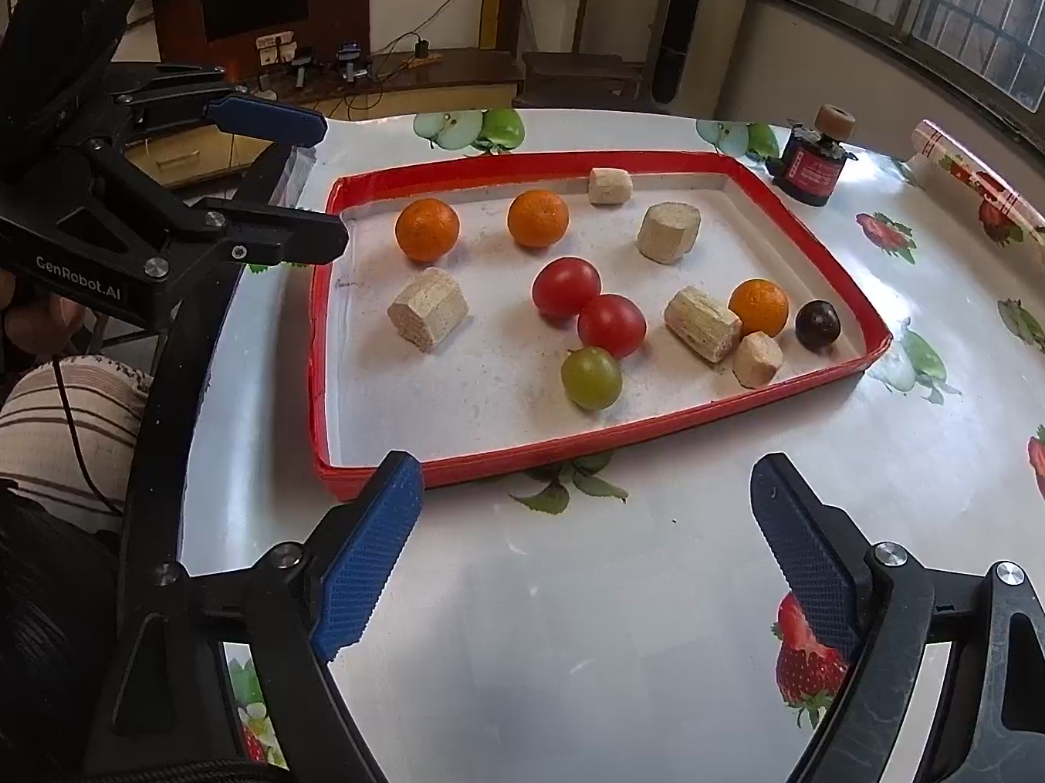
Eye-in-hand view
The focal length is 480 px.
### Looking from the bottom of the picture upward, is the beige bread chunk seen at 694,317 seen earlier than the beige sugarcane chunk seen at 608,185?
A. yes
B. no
A

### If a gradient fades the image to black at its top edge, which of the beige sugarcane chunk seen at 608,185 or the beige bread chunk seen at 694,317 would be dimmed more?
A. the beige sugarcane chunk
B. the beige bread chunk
A

